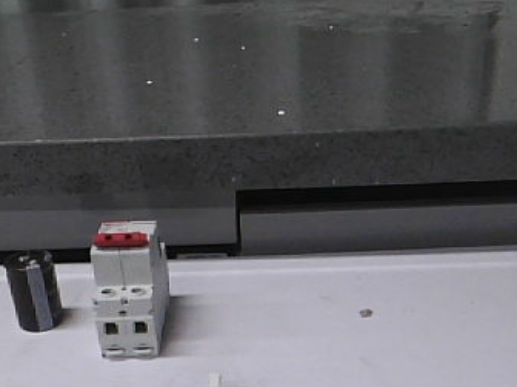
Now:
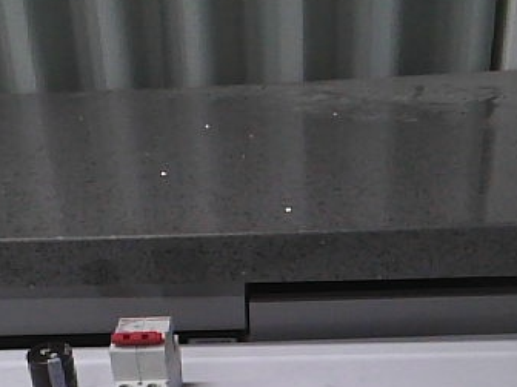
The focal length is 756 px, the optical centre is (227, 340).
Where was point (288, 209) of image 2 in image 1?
[281, 112]
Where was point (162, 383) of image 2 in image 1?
[147, 287]
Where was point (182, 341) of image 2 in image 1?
[170, 256]
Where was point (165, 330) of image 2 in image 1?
[150, 233]
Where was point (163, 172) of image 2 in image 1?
[150, 81]
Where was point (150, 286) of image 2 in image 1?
[135, 195]
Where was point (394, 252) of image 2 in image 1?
[393, 155]
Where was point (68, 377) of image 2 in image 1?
[48, 285]
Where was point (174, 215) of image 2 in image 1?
[160, 120]
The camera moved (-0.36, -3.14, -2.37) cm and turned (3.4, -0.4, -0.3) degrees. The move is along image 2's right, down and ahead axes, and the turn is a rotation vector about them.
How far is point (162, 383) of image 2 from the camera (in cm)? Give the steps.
Same point in image 1: (147, 287)
Lens distortion: small
With the camera's turn undone = (147, 287) rotated by (-3.4, 0.4, 0.3) degrees = (153, 332)
Shift in y = 332 − 383 = -51 px
Pixels from centre = 332 − 340 = -8 px
Depth = (focal length × move down − pixels from centre × move ahead) ÷ shift = (756 × (-3.14) − (-8) × (-2.37)) ÷ (-51) = (-2373.84 − 18.96) ÷ (-51) = -2392.8 ÷ (-51) = 46.9 cm
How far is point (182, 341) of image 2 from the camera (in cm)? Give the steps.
Same point in image 1: (170, 256)
Lens distortion: small
With the camera's turn undone = (170, 256) rotated by (-3.4, 0.4, 0.3) degrees = (176, 301)
Shift in y = 301 − 341 = -40 px
Pixels from centre = 301 − 340 = -39 px
Depth = (focal length × move down − pixels from centre × move ahead) ÷ shift = (756 × (-3.14) − (-39) × (-2.37)) ÷ (-40) = (-2373.84 − 92.43) ÷ (-40) = -2466.27 ÷ (-40) = 61.7 cm
